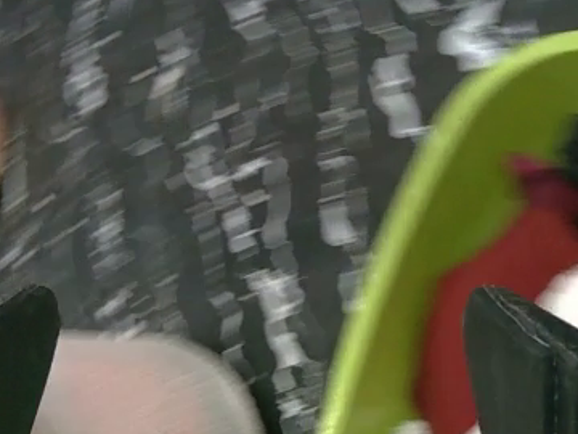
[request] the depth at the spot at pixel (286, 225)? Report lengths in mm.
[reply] about 432 mm
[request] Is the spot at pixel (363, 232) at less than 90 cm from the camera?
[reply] yes
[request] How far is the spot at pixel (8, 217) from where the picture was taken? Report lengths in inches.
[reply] about 22.9 in
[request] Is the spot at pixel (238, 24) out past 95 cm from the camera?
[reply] no
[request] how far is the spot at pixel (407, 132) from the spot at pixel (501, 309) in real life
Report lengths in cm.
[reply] about 28.5 cm
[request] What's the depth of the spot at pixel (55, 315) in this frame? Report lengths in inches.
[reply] about 5.9 in
